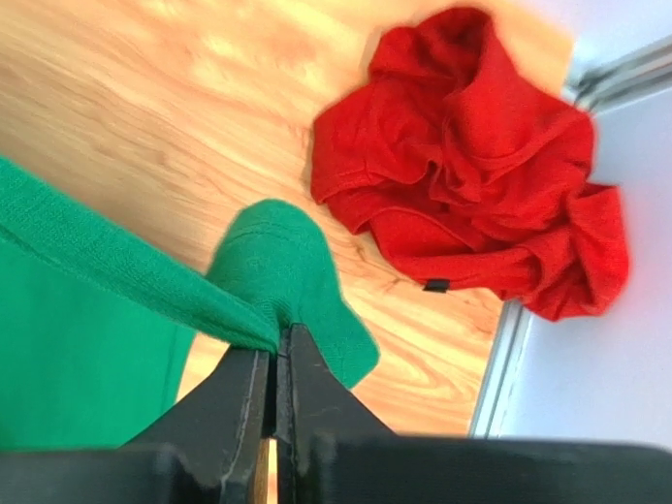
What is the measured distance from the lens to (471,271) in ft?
1.568

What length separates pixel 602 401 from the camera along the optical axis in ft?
1.634

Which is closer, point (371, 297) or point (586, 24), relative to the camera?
point (371, 297)

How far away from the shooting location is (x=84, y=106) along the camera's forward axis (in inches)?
15.79

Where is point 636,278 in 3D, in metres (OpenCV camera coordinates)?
(0.235, 0.021, 0.518)

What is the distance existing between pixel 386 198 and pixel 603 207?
0.186 meters

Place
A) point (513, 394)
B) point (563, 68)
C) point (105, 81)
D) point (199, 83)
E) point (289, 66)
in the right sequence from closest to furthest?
point (105, 81)
point (199, 83)
point (289, 66)
point (513, 394)
point (563, 68)

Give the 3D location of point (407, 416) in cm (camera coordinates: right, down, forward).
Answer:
(5.4, 12.7, 48.9)

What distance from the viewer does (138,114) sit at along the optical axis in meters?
0.416

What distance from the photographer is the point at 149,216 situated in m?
0.414

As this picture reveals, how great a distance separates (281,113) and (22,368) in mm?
250

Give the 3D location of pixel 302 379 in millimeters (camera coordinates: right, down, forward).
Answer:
(-6, 21, 103)

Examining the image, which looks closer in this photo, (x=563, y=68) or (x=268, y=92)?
(x=268, y=92)

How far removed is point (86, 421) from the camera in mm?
380

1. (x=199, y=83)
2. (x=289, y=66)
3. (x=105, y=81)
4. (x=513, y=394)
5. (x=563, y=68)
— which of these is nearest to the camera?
(x=105, y=81)

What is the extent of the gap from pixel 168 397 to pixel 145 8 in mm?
268

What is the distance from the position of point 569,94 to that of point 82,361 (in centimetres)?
49.2

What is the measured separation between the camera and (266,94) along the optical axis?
0.458 m

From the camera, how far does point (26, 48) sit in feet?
1.272

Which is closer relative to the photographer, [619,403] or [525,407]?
[619,403]

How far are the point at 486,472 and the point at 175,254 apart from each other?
0.404 m

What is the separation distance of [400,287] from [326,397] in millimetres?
403

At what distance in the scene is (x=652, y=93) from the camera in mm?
578
